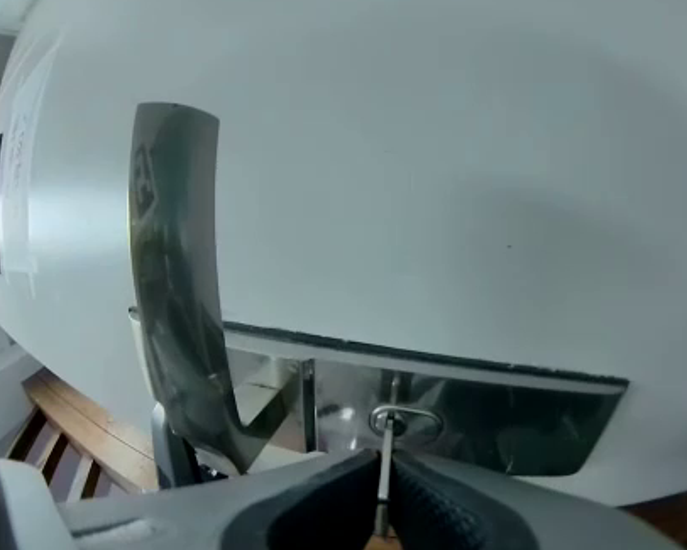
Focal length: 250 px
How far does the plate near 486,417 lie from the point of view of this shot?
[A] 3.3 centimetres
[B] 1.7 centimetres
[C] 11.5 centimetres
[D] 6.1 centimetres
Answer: C
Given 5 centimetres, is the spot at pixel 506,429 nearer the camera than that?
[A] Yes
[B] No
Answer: B
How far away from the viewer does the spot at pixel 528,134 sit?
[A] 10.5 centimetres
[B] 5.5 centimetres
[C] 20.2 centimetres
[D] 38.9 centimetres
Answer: A
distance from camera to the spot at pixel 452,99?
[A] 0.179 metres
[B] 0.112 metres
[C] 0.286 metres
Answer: B
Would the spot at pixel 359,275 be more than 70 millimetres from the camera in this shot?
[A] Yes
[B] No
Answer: A
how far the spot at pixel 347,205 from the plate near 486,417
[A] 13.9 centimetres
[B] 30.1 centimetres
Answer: A
